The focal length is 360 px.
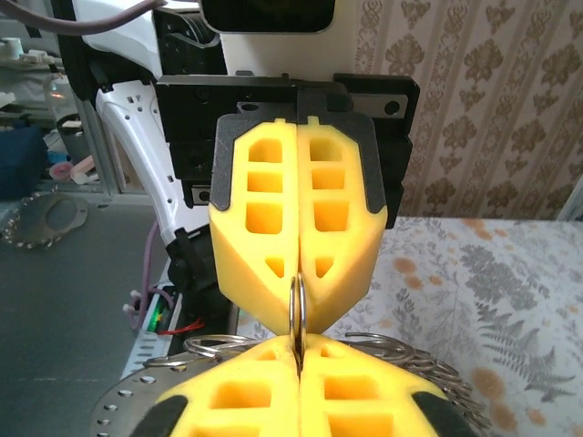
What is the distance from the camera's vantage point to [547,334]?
50.5cm

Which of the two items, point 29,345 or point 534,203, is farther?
point 534,203

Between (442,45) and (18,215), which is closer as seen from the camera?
(442,45)

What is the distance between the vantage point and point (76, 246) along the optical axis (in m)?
0.608

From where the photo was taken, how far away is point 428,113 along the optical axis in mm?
677

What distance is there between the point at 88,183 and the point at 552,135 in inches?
38.15

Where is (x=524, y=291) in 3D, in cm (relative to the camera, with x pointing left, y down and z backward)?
(-37.3, 11.9, -57.0)

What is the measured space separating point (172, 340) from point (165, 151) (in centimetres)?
24.3

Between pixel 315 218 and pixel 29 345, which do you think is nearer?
pixel 315 218

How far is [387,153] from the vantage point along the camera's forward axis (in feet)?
0.493

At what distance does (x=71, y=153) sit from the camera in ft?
2.599

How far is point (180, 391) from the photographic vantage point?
2.55 inches

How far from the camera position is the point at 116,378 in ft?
1.393

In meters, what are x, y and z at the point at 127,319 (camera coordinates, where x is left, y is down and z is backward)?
(0.232, 0.141, -0.493)

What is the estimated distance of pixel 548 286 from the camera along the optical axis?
0.584m

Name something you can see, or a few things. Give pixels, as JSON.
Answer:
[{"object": "thin silver keyring", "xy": [296, 308]}]

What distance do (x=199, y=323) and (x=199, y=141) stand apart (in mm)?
390

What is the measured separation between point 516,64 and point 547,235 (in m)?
0.334
